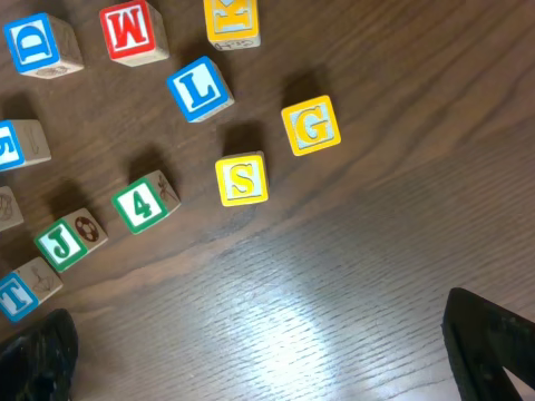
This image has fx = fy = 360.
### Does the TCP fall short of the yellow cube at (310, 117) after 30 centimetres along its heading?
No

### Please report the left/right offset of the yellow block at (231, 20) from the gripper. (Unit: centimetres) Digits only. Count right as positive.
-1.1

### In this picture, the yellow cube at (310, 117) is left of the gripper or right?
right

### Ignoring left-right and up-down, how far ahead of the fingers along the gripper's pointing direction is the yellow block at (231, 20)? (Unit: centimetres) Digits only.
16.2

